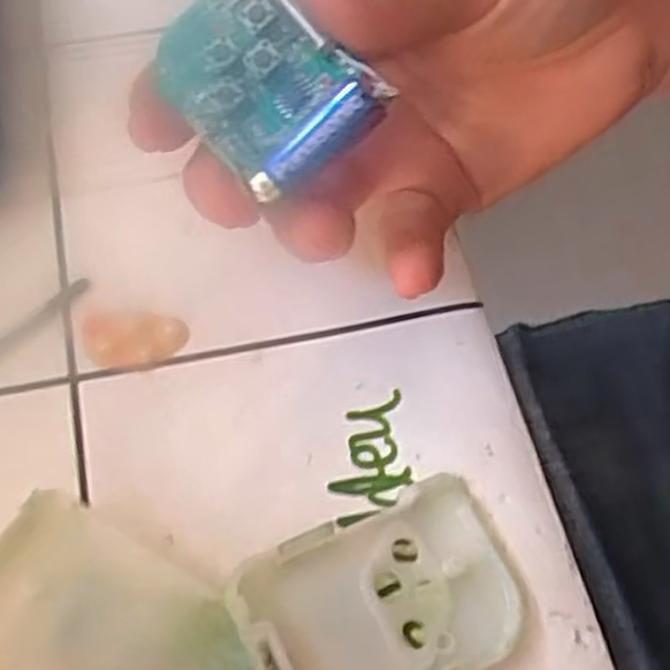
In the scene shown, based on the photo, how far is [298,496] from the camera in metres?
0.19

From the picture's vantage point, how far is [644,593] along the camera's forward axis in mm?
356

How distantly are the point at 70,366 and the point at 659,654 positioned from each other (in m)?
0.28

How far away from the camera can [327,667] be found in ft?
0.55

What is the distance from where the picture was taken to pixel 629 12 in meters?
0.20

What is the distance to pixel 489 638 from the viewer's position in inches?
6.97

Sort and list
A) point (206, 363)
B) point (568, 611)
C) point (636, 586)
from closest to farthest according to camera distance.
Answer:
point (568, 611), point (206, 363), point (636, 586)

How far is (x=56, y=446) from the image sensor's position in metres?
0.19

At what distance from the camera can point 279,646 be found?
16.4 centimetres

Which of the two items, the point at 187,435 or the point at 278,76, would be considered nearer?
the point at 278,76

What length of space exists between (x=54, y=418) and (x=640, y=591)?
0.873 ft

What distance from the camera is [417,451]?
0.646 feet

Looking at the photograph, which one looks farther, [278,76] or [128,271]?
[128,271]

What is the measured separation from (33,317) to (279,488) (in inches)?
2.97

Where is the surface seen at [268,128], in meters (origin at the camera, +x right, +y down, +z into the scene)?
(-0.013, -0.040, 0.157)

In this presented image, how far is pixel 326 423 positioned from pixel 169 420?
0.04 meters

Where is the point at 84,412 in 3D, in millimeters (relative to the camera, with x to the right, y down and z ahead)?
(-60, 19, 195)

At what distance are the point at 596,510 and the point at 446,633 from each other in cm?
21.0

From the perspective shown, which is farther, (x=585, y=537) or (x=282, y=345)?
(x=585, y=537)

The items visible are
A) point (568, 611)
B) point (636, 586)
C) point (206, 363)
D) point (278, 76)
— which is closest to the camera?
point (278, 76)

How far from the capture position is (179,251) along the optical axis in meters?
0.22

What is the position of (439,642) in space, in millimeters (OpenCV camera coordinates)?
(21, 63, 174)

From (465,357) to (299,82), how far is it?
0.08 meters
